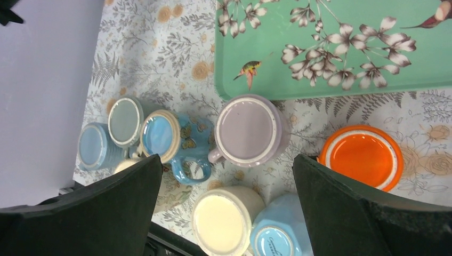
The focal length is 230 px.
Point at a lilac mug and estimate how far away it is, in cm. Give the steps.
Pixel: (251, 133)
Edge pixels: (246, 166), (255, 95)
Span in pixels = √((255 - 246)² + (166 - 95)²) = 72 px
Physical span ≈ 9.9 cm
Depth = focal length · physical span / span in pixels = 230 · 9.9 / 72 = 31.6 cm
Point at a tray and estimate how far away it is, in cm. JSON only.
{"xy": [292, 36], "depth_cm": 37.9}
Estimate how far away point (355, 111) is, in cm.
33.3
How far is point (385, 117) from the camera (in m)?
0.316
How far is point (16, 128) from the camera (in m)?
0.566
